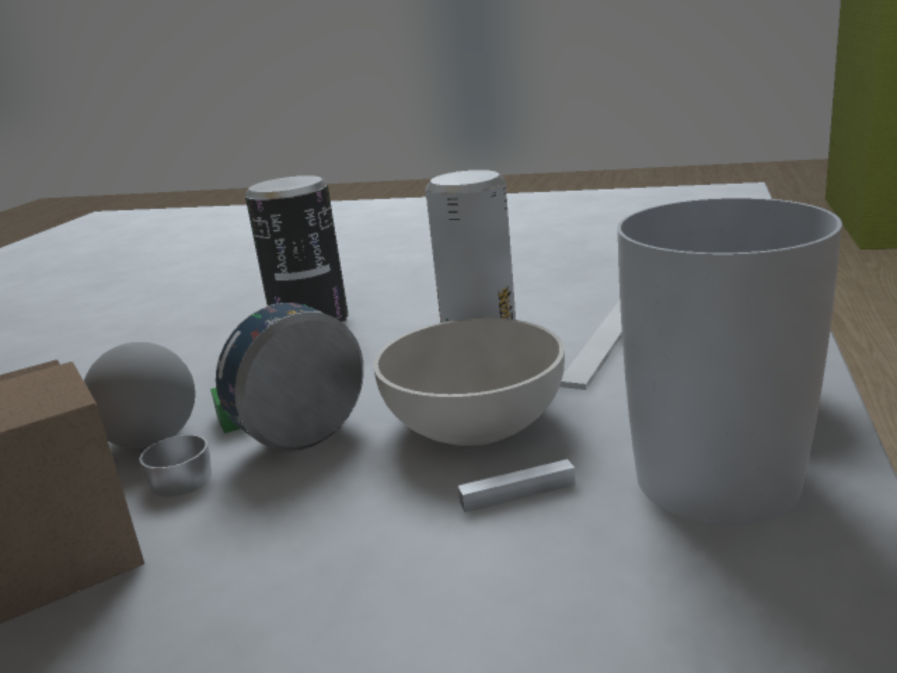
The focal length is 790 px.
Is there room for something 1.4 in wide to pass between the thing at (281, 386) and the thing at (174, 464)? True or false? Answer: false
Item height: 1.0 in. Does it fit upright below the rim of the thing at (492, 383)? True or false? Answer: true
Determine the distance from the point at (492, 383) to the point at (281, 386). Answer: about 5.5 in
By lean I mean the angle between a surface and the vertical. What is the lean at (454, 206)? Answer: about 0 deg
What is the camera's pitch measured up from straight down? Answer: about 68 deg
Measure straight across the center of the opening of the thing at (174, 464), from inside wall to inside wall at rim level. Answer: about 1.4 in
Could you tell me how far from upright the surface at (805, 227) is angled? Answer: about 0 deg
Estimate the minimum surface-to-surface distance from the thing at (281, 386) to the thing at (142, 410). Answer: about 1.3 in
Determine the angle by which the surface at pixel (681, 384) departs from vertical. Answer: about 3 deg
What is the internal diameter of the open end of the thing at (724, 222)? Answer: about 3.6 in
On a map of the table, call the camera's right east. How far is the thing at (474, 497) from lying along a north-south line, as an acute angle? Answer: about 77 deg
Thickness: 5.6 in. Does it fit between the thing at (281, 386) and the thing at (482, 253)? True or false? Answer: false
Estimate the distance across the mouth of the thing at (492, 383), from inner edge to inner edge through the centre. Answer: about 4.2 in
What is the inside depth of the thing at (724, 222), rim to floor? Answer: about 5.1 in
